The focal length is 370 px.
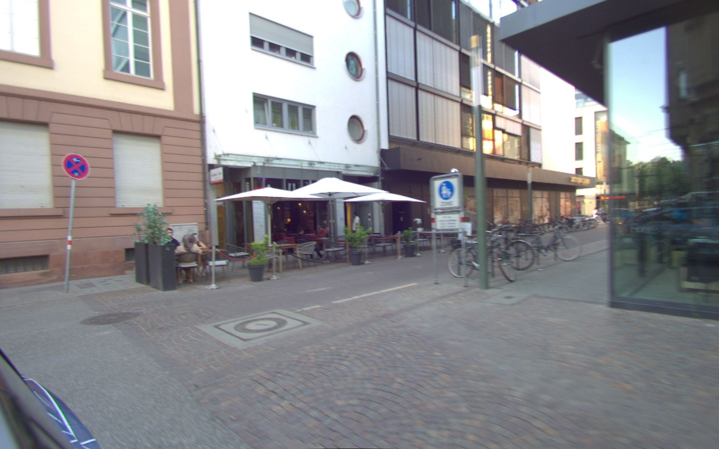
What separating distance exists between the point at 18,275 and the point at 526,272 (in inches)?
491

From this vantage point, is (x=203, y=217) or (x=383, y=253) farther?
(x=383, y=253)

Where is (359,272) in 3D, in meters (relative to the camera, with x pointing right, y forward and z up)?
(0.15, 10.43, -1.34)

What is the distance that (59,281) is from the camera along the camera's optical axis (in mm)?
9798

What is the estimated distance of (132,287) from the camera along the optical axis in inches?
354

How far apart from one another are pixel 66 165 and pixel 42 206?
87.2 inches

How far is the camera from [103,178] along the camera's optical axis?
414 inches

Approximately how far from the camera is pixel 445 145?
2209cm

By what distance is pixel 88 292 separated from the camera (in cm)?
850

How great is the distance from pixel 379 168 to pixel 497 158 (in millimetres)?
13787

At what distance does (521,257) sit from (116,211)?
1102 centimetres

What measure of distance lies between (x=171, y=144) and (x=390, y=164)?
9.77m

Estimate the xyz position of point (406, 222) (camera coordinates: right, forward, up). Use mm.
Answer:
(2832, 20141, 23)

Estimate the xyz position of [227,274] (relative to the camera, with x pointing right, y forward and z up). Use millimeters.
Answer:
(-3689, 10913, -1443)

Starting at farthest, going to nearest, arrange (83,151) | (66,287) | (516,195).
(516,195)
(83,151)
(66,287)

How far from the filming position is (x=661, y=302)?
15.6 feet

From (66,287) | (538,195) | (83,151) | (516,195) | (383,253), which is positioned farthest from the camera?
(538,195)

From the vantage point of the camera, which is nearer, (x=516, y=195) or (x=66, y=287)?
(x=66, y=287)

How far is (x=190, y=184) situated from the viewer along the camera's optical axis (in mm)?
12147

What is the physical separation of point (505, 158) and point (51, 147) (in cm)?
2644

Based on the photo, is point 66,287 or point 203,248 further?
point 203,248

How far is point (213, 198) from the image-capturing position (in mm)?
12664

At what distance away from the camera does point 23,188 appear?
9.55 m
